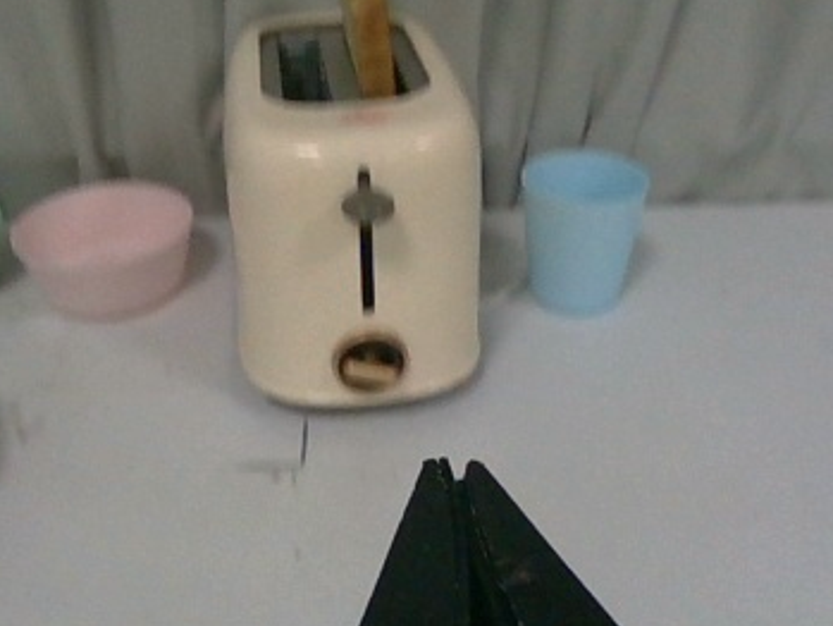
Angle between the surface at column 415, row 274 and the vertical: 3°
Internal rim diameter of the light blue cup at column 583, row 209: 3 inches
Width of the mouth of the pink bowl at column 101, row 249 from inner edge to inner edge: 4 inches
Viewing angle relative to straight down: 57°
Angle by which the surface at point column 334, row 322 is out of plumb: 4°
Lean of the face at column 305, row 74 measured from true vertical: 87°
